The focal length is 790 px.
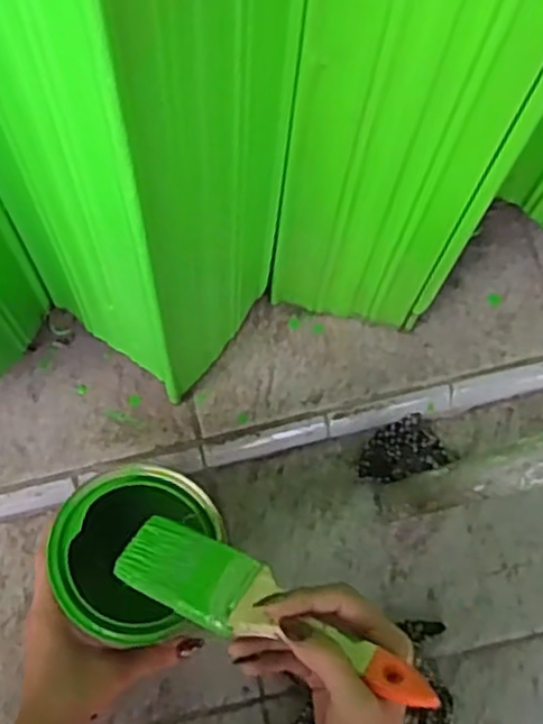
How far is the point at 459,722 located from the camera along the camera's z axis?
1.847ft

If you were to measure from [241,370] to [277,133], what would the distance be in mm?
233

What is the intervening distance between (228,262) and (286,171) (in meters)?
0.07

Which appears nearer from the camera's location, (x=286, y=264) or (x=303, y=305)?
(x=286, y=264)

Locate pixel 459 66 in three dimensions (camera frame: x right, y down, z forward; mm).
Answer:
(80, -128, 368)

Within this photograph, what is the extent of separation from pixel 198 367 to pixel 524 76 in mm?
310

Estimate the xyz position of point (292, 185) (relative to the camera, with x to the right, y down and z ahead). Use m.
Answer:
(0.010, -0.103, 0.478)

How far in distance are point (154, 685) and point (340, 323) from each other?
0.31 m

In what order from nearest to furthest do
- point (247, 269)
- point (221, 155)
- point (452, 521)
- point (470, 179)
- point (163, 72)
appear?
1. point (163, 72)
2. point (221, 155)
3. point (470, 179)
4. point (247, 269)
5. point (452, 521)

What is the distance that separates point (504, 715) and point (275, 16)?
19.26 inches

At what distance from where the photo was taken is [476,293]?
0.65 m

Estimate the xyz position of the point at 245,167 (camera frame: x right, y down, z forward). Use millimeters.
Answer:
(-15, -100, 422)

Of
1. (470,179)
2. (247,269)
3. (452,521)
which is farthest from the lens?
(452,521)

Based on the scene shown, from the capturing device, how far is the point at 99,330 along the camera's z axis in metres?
0.56

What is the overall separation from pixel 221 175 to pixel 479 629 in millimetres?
388

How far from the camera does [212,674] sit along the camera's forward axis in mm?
563

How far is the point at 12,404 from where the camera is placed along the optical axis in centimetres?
59.6

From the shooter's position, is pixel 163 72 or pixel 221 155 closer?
pixel 163 72

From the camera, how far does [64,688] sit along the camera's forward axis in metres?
0.45

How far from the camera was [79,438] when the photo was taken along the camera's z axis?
59.0 cm

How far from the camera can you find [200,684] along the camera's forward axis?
56.0cm

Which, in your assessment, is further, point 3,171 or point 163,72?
point 3,171

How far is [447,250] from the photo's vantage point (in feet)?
1.68
